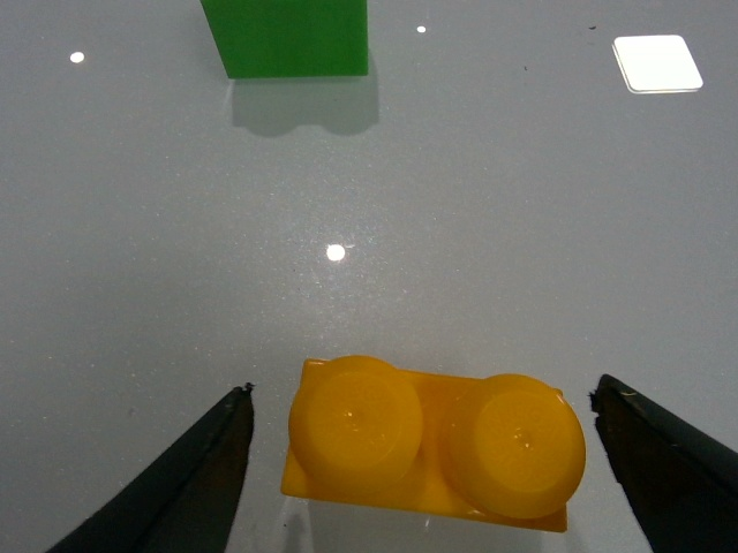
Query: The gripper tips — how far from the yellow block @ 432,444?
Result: It measures 0.014 metres.
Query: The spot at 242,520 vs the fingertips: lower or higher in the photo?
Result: In the photo, the spot at 242,520 appears lower than the fingertips.
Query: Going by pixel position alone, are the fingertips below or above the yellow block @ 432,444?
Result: The fingertips appear above the yellow block @ 432,444 in the camera image.
